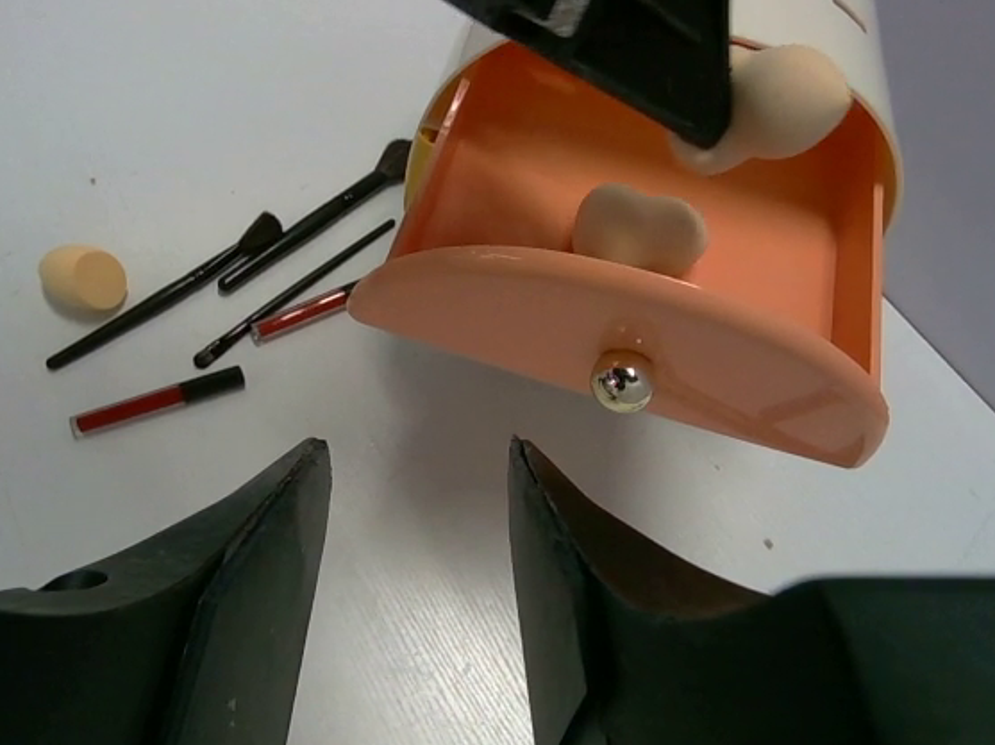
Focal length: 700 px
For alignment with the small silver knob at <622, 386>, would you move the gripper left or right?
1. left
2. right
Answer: 2. right
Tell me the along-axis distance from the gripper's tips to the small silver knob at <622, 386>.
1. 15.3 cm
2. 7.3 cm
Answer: 2. 7.3 cm
